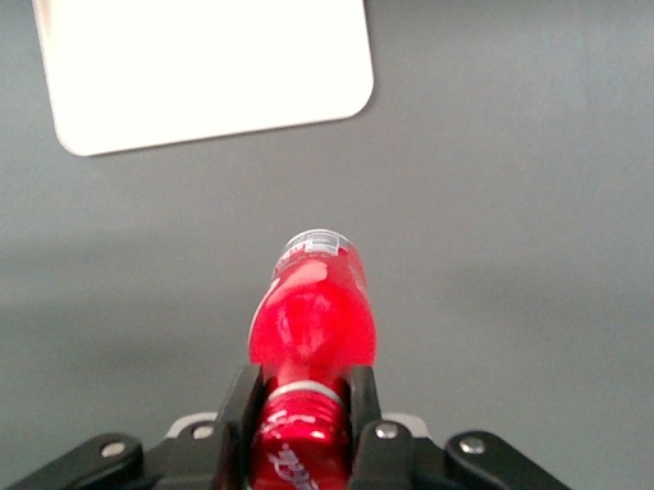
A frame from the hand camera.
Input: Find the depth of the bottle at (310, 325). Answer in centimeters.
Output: 16.8cm.
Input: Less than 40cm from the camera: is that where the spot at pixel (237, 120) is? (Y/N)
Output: N.
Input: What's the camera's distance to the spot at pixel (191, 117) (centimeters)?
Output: 57.9cm.
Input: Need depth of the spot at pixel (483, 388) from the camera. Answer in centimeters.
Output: 60.8cm.
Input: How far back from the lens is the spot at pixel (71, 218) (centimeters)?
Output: 60.7cm.
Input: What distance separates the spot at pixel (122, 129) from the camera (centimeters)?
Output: 58.7cm.
